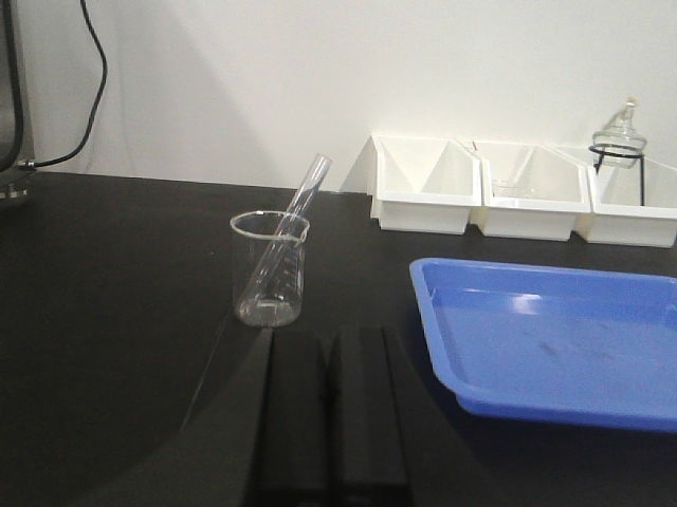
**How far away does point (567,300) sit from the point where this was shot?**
23.7 in

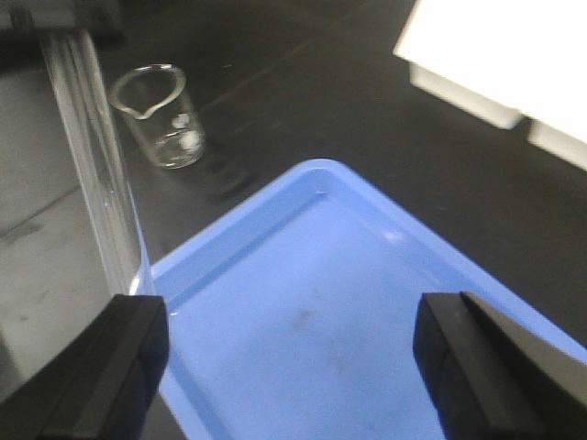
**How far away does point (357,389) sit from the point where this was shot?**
14.4 in

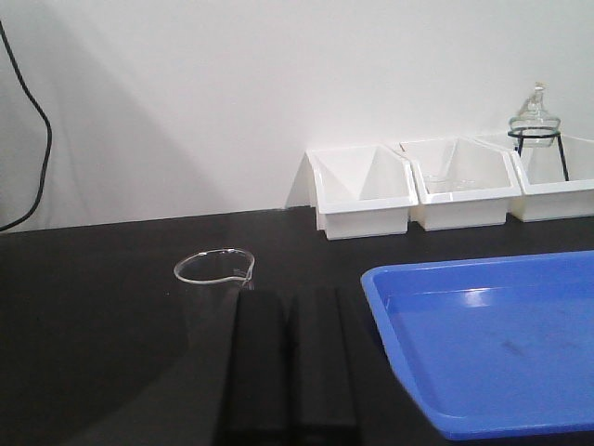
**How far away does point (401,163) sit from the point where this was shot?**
29.2 in

